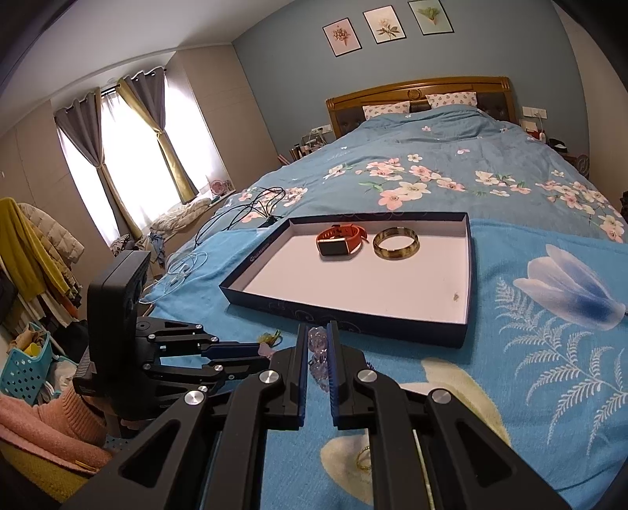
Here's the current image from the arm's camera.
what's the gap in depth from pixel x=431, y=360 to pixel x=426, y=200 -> 0.334 metres
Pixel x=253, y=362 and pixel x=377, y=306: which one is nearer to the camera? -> pixel x=253, y=362
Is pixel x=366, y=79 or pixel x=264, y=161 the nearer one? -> pixel x=366, y=79
